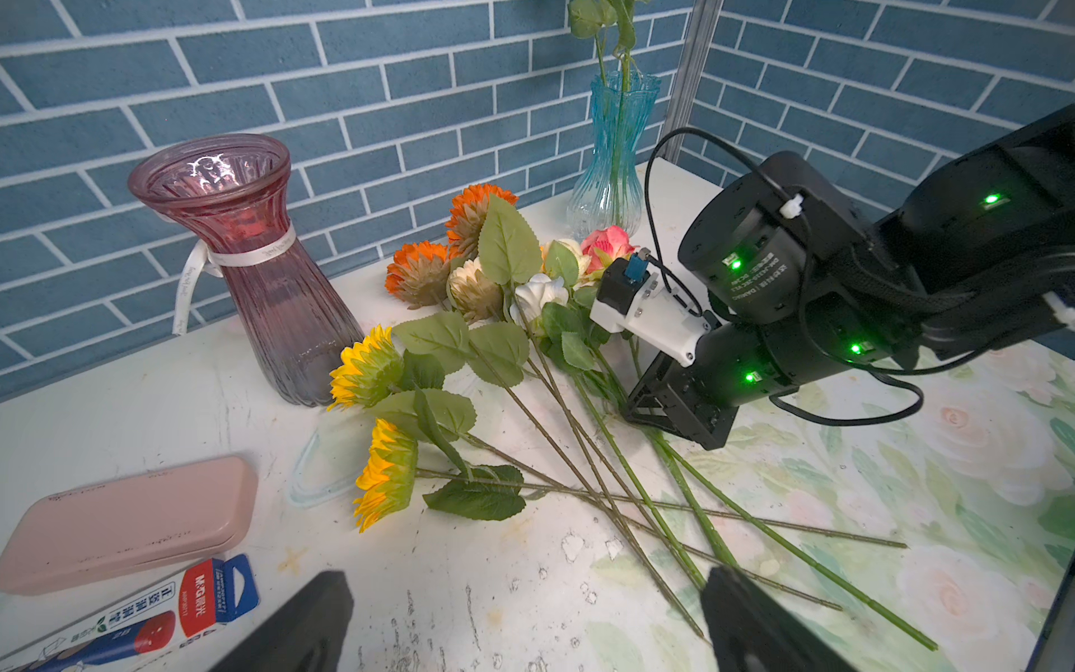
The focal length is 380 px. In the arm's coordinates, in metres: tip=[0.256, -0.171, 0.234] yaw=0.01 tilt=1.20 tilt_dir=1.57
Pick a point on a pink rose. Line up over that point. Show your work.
Pink rose: at (606, 243)
Spot straight below the gripper: (517, 666)
Error right in the image ≈ 0.104 m
Error up in the image ≈ 0.386 m
Image right, in the arm's axes = (cos(yaw), sin(yaw)) = (cos(0.01), sin(0.01)) = (1.000, 0.010)
Image up, in the arm's axes = (-sin(yaw), cos(yaw)) = (-0.010, 1.000)
Move = error right × image right + error up × image up = 0.104 × (1.000, 0.010) + 0.386 × (-0.010, 1.000) = (0.100, 0.387) m
Target = tip + move = (0.256, -0.171) + (0.100, 0.387) = (0.356, 0.216) m
Length of the move = √(0.100² + 0.387²) = 0.400 m
Lined up before the move (within 0.02 m)? 0.400 ≥ 0.02, so no
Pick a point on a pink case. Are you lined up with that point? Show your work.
Pink case: at (117, 528)
Spot straight below the gripper: (517, 666)
Error right in the image ≈ -0.314 m
Error up in the image ≈ 0.078 m
Image right, in the arm's axes = (cos(yaw), sin(yaw)) = (cos(0.01), sin(0.01)) = (1.000, 0.010)
Image up, in the arm's axes = (-sin(yaw), cos(yaw)) = (-0.010, 1.000)
Move = error right × image right + error up × image up = -0.314 × (1.000, 0.010) + 0.078 × (-0.010, 1.000) = (-0.315, 0.075) m
Target = tip + move = (0.256, -0.171) + (-0.315, 0.075) = (-0.059, -0.096) m
Length of the move = √((-0.315)² + 0.075²) = 0.324 m
Lined up (within 0.02 m)? 0.324 ≥ 0.02, so no
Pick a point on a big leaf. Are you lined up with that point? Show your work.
Big leaf: at (509, 250)
Spot straight below the gripper: (517, 666)
Error right in the image ≈ -0.015 m
Error up in the image ≈ 0.323 m
Image right, in the arm's axes = (cos(yaw), sin(yaw)) = (cos(0.01), sin(0.01)) = (1.000, 0.010)
Image up, in the arm's axes = (-sin(yaw), cos(yaw)) = (-0.010, 1.000)
Move = error right × image right + error up × image up = -0.015 × (1.000, 0.010) + 0.323 × (-0.010, 1.000) = (-0.018, 0.323) m
Target = tip + move = (0.256, -0.171) + (-0.018, 0.323) = (0.238, 0.152) m
Length of the move = √((-0.018)² + 0.323²) = 0.324 m
Lined up (within 0.02 m)? 0.324 ≥ 0.02, so no
